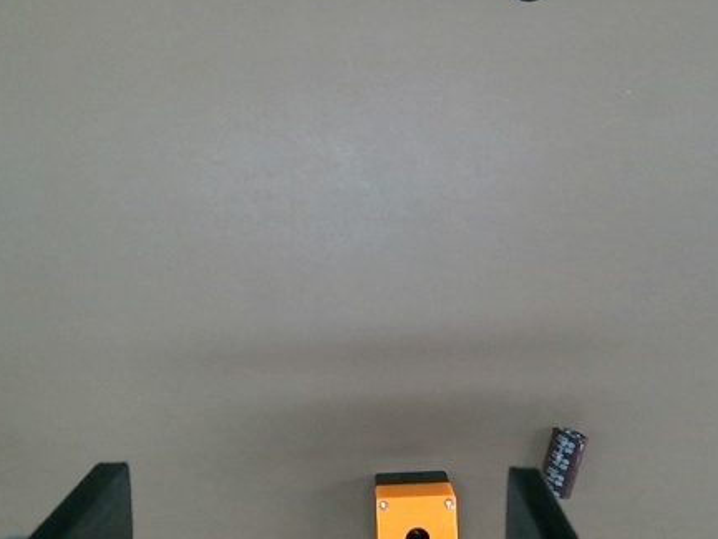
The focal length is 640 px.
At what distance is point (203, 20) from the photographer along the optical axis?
61.7 centimetres

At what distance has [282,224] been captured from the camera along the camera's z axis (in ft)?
2.06

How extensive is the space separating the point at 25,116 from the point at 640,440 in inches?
26.98

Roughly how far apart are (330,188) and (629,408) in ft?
1.20

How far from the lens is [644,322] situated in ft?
2.07

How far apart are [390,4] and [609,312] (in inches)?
14.59

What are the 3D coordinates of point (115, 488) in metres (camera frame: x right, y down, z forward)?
(-0.054, 0.048, 0.143)

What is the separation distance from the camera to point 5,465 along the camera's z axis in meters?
0.64

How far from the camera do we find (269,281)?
0.63 m

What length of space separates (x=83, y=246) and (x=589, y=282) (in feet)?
1.63

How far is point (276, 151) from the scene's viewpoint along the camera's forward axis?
0.62m

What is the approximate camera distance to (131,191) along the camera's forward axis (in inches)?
24.68

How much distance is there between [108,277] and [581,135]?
19.05 inches

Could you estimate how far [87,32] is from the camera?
61.8 cm

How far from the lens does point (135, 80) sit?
621mm

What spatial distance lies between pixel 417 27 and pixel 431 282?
9.81 inches

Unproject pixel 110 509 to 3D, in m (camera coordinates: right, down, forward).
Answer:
(-0.054, 0.052, 0.141)

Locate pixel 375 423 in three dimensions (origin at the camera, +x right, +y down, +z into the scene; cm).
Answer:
(1.7, 15.2, 63.8)
